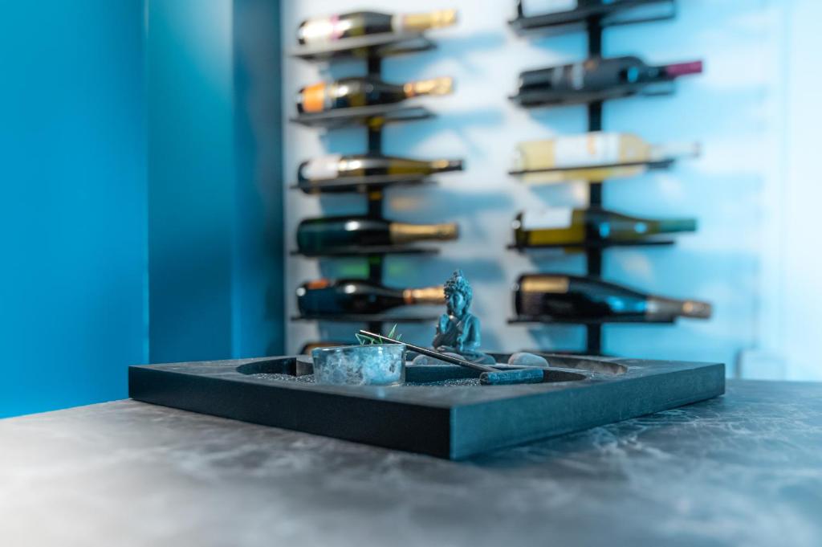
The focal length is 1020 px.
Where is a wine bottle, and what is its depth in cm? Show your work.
Pixel: (596, 300)
Opposite edges: (514, 292), (710, 312)
Apparent size = sqrt((710 - 514)^2 + (312 - 292)^2) = 197 px
Physical size: about 28.3 cm
Depth = focal length * physical size / apparent size = 1020 * 28.3 / 197 = 146.5 cm
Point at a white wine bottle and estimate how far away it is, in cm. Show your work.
Pixel: (592, 157)
Opposite edges: (512, 163), (697, 149)
Apparent size = sqrt((697 - 512)^2 + (163 - 149)^2) = 186 px
Physical size: about 26.8 cm
Depth = focal length * physical size / apparent size = 1020 * 26.8 / 186 = 147.0 cm
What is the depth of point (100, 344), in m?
1.628
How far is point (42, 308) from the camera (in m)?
1.508
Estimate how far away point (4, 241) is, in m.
1.444
